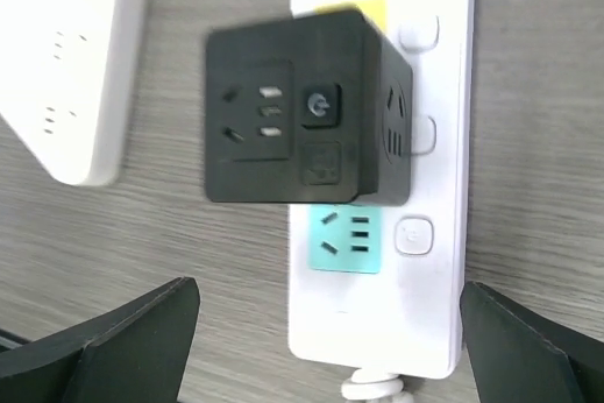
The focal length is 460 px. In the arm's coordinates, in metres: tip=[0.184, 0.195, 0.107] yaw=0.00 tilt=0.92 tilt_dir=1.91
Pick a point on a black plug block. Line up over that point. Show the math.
Black plug block: at (308, 93)
Where the gripper would land: (379, 277)
Gap right in the picture ≈ -0.002 m
Gap up in the picture ≈ 0.062 m
Picture right, in the arm's axes = (cos(yaw), sin(yaw)) = (cos(0.00), sin(0.00)) = (1.000, 0.000)
Picture up, in the arm's axes = (-sin(yaw), cos(yaw)) = (0.000, 1.000)
Move = gap right · picture right + gap up · picture up = -0.002 · (1.000, 0.000) + 0.062 · (0.000, 1.000) = (-0.002, 0.062) m
Target = tip + move = (0.184, 0.195) + (-0.002, 0.062) = (0.182, 0.257) m
Distance to move = √((-0.002)² + 0.062²) = 0.062 m
Lined up before moving (within 0.02 m)? 0.062 ≥ 0.02, so no
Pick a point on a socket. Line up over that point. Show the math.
Socket: at (346, 232)
Where the gripper would land: (379, 277)
Gap right in the picture ≈ -0.015 m
Gap up in the picture ≈ 0.019 m
Picture right, in the arm's axes = (cos(yaw), sin(yaw)) = (cos(0.00), sin(0.00)) = (1.000, 0.000)
Picture up, in the arm's axes = (-sin(yaw), cos(yaw)) = (0.000, 1.000)
Move = gap right · picture right + gap up · picture up = -0.015 · (1.000, 0.000) + 0.019 · (0.000, 1.000) = (-0.015, 0.019) m
Target = tip + move = (0.184, 0.195) + (-0.015, 0.019) = (0.169, 0.214) m
Distance to move = √((-0.015)² + 0.019²) = 0.024 m
Lined up before moving (within 0.02 m)? 0.024 ≥ 0.02, so no
